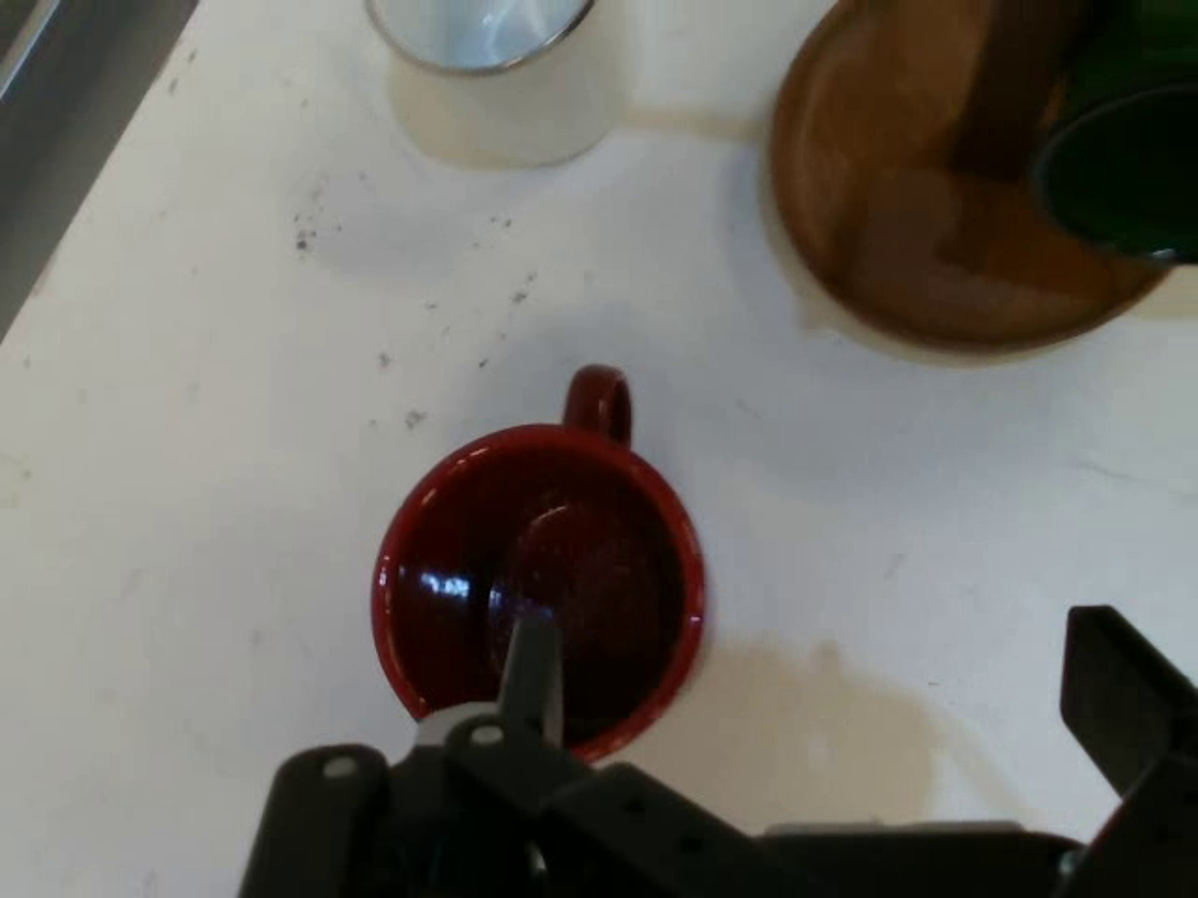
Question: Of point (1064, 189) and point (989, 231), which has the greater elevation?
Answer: point (1064, 189)

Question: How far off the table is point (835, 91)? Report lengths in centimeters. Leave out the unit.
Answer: 2.1

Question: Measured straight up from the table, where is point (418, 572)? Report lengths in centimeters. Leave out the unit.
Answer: 6.6

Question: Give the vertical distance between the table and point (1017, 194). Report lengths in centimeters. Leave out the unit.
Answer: 1.7

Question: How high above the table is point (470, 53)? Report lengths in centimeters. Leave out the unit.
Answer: 1.7

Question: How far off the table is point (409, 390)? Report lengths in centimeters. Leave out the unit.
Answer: 0.0

